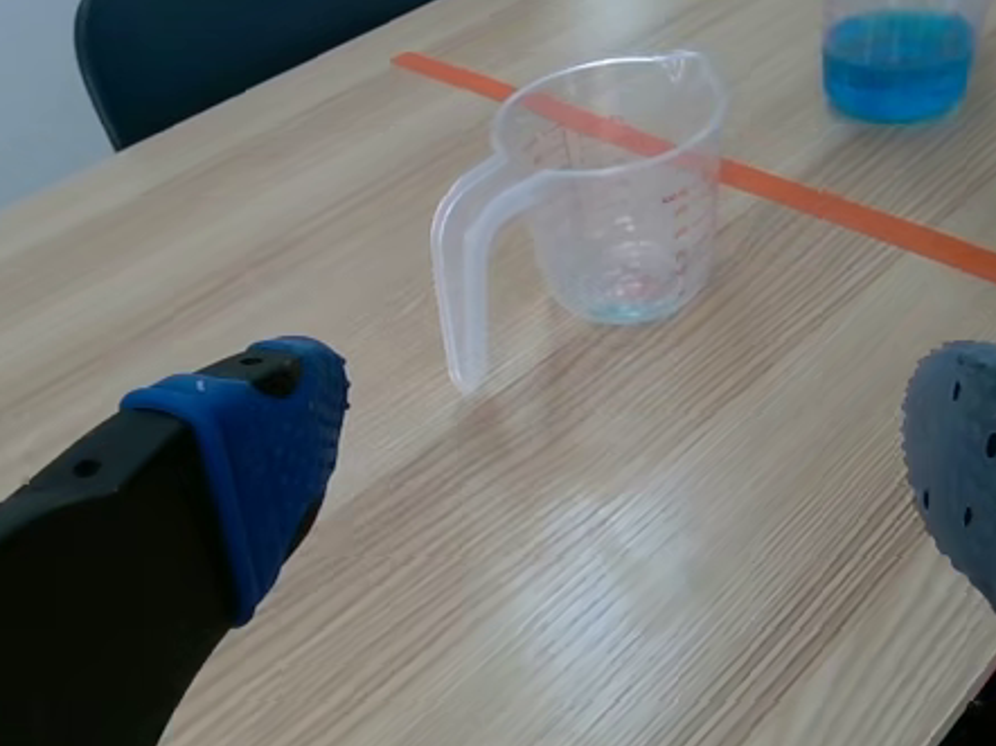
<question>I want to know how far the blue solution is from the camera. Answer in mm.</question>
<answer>451</answer>
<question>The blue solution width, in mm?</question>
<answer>73</answer>
